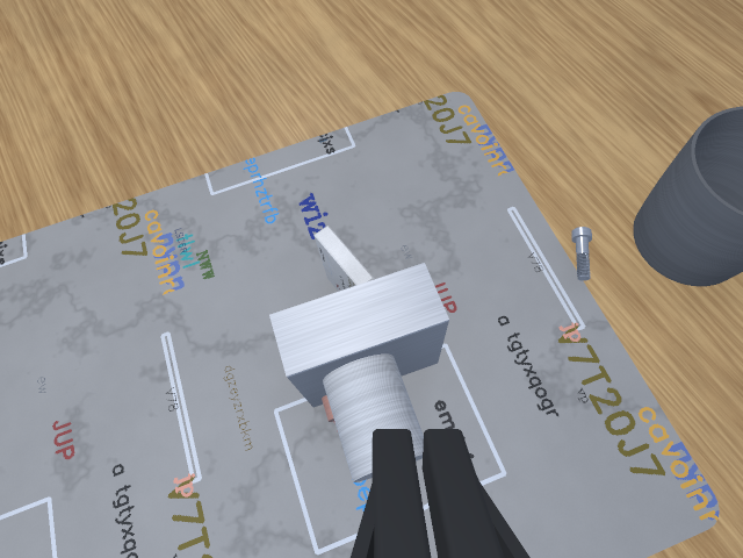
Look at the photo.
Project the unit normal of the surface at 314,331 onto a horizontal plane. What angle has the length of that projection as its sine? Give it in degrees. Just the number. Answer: 0
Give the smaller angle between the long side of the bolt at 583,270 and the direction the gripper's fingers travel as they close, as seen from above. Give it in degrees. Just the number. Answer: 83
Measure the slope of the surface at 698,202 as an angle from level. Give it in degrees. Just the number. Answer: 90
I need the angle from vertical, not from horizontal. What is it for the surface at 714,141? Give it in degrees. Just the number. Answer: 1
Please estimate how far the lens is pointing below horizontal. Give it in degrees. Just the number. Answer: 66
